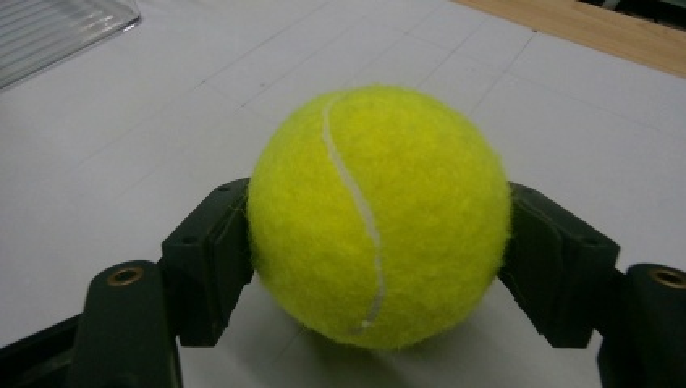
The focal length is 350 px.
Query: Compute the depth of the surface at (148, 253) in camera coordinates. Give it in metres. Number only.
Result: 0.125
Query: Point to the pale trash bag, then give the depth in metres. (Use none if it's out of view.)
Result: none
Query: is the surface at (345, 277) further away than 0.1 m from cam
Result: nope
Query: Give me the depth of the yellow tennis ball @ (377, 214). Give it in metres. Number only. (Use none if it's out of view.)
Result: 0.062
